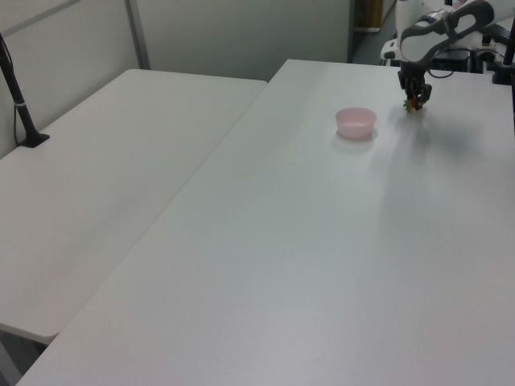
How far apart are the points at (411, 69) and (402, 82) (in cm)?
11.5
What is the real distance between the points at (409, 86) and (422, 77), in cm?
7.7
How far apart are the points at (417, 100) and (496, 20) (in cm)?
41.4
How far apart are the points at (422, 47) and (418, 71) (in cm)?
20.5
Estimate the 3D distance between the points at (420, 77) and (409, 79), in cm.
4.8
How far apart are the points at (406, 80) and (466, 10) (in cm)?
38.2
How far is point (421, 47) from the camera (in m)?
1.197
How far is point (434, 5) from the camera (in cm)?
124.2
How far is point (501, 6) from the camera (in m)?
1.044
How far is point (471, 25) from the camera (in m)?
1.090
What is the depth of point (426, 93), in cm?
142.4
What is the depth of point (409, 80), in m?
1.454
